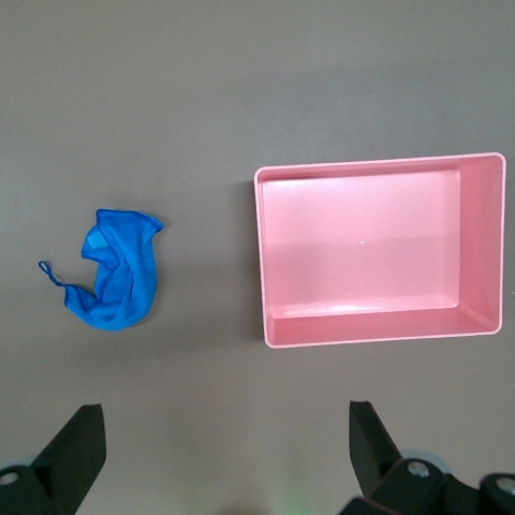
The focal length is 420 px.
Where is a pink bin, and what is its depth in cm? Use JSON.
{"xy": [379, 249], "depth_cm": 63.4}
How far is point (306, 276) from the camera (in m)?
0.642
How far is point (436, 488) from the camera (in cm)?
9.7
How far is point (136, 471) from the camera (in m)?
0.702
